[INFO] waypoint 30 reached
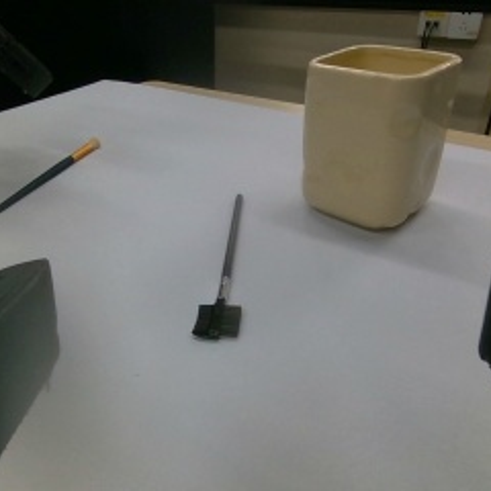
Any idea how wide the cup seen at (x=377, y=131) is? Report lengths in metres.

It measures about 0.098 meters.

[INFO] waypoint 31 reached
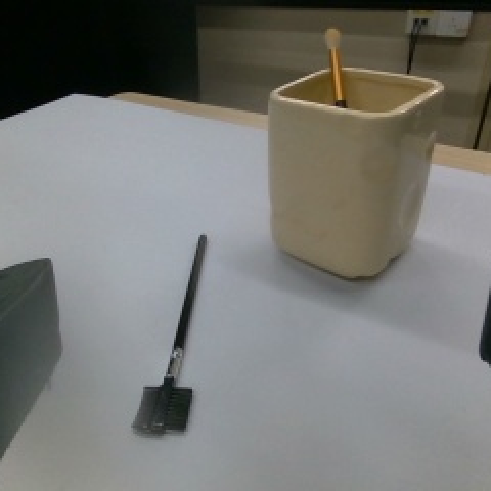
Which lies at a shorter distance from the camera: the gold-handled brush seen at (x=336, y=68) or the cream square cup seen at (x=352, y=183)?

The cream square cup is in front.

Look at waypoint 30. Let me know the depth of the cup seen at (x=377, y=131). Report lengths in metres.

0.277 meters or so.

